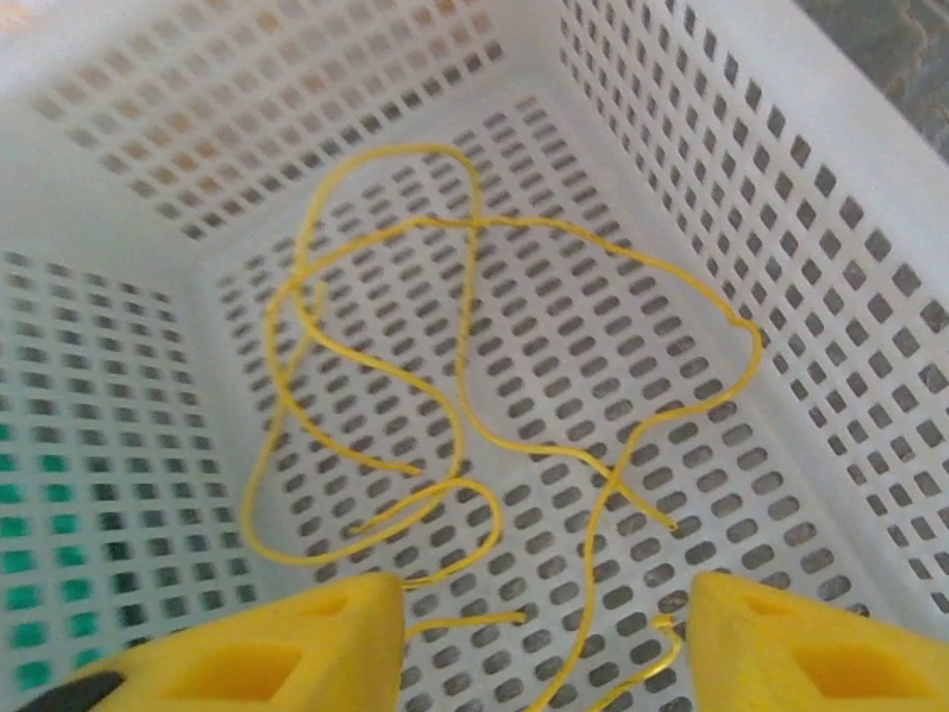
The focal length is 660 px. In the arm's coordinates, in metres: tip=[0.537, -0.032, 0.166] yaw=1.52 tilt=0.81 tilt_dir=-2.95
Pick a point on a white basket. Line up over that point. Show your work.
White basket: pixel (652, 98)
Where the gripper would land: (650, 588)
Offset right in the image: about 0.014 m
Offset up in the image: about 0.157 m
Image right, in the arm's axes = (cos(yaw), sin(yaw)) = (cos(1.52), sin(1.52)) = (0.051, 0.999)
Image up, in the arm's axes = (-sin(yaw), cos(yaw)) = (-0.999, 0.051)
Move = offset right * image right + offset up * image up = 0.014 * (0.051, 0.999) + 0.157 * (-0.999, 0.051) = (-0.156, 0.022) m
Target = tip + move = (0.537, -0.032) + (-0.156, 0.022) = (0.381, -0.010) m
Distance to move = sqrt((-0.156)^2 + 0.022^2) = 0.158 m
Lined up before the move (within 0.02 m)? 0.158 >= 0.02, so no
